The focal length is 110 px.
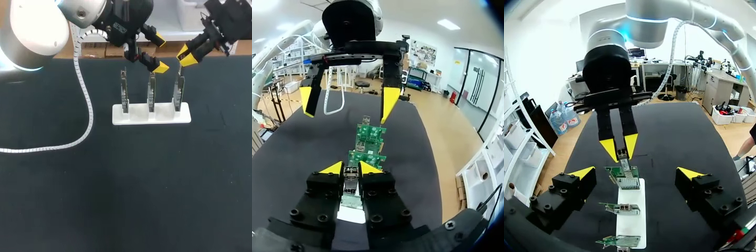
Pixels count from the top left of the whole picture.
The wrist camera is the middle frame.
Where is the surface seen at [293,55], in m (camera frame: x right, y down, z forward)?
(-3.574, -3.215, 3.089)

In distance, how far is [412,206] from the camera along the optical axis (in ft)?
0.797

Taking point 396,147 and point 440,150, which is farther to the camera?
point 440,150

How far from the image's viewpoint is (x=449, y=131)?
2005 millimetres

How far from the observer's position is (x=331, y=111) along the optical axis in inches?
20.45

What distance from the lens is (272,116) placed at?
141.3cm

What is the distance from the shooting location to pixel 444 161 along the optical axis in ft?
4.573

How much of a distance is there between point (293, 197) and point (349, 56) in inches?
13.54

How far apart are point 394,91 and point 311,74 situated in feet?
0.373

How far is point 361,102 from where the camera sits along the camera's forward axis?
63.3 centimetres

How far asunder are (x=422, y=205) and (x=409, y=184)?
0.086 m

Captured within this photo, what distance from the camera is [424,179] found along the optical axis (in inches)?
12.46

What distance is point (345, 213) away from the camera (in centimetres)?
19.7

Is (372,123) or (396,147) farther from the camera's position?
(372,123)

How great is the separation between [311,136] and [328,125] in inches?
3.56

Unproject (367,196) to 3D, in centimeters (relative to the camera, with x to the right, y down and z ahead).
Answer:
(-0.6, 5.5, 7.3)

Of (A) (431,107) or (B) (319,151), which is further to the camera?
(A) (431,107)
